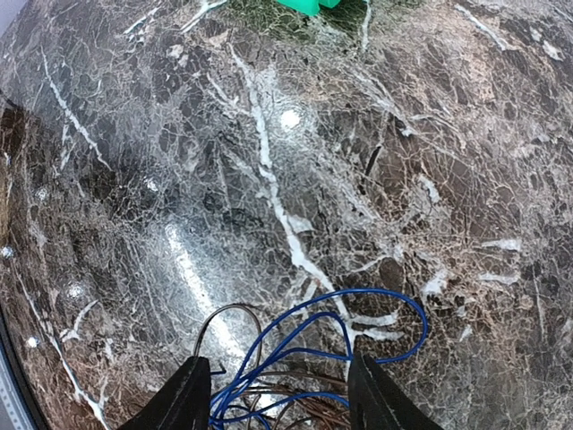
1. So how far away from us is the spot at (161,209) in this picture?
(1) 26cm
(2) 18cm
2
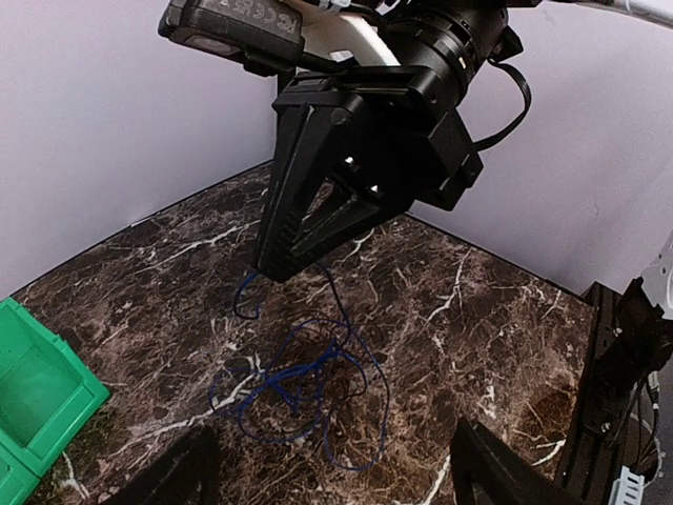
2. So how far away from us is the spot at (537,64) in this picture?
(1) 88cm
(2) 43cm
2
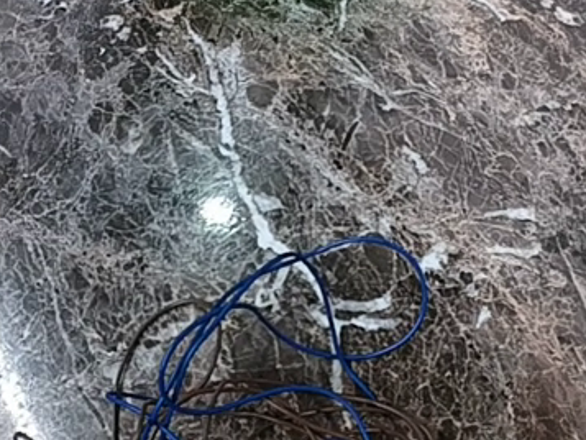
3. So how far away from us is the spot at (82,381) in this picture?
(1) 22cm
(2) 15cm
(3) 11cm
(4) 8cm
1
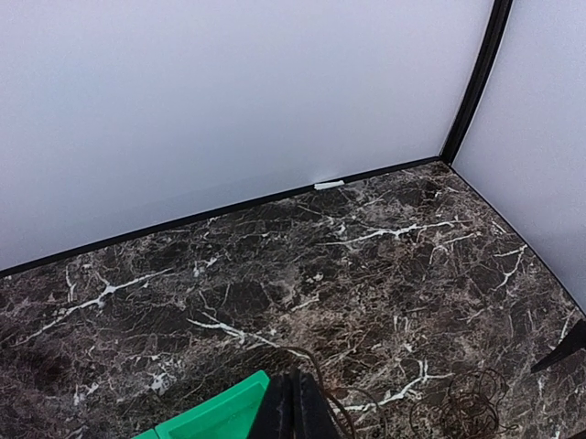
4. So how far away from us is the spot at (326,307) in this picture?
(1) 89cm
(2) 42cm
2
